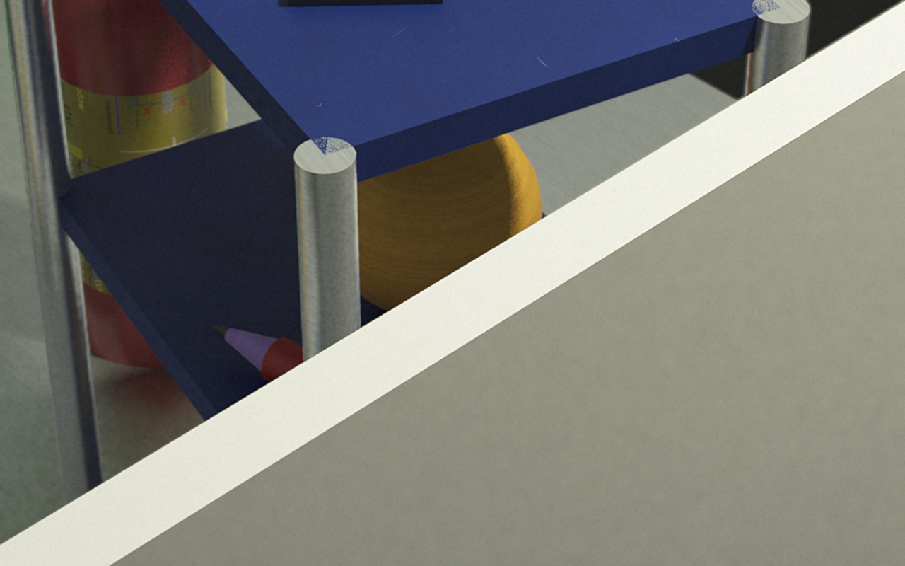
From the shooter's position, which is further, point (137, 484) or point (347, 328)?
point (347, 328)

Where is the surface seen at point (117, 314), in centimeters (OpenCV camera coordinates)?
(-15.1, 1.4, 121.6)

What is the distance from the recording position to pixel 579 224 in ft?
2.082

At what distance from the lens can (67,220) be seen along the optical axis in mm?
1029

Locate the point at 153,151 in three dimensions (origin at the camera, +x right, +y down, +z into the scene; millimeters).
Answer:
(-128, -56, 1158)

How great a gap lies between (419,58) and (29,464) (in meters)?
0.440

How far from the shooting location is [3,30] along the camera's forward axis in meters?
1.449

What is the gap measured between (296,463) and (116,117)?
23.24 inches

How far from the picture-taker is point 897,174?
70.7 centimetres

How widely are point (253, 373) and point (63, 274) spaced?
0.445ft

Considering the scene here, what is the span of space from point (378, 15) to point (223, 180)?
0.230 m

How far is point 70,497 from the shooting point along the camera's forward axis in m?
1.130

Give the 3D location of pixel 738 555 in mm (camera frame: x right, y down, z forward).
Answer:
(78, 75, 743)

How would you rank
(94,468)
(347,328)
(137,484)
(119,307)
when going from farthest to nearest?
(119,307) → (94,468) → (347,328) → (137,484)

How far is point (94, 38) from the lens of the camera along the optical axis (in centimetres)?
112.3

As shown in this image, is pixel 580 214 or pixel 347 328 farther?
pixel 347 328

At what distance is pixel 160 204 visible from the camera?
102.9 cm

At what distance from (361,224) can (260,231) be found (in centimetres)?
9.0

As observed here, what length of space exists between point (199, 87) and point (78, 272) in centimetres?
12.8

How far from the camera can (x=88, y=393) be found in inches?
43.20

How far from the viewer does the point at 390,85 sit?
795 millimetres

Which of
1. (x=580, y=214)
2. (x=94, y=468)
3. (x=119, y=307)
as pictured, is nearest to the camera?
(x=580, y=214)

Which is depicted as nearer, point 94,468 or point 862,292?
point 862,292
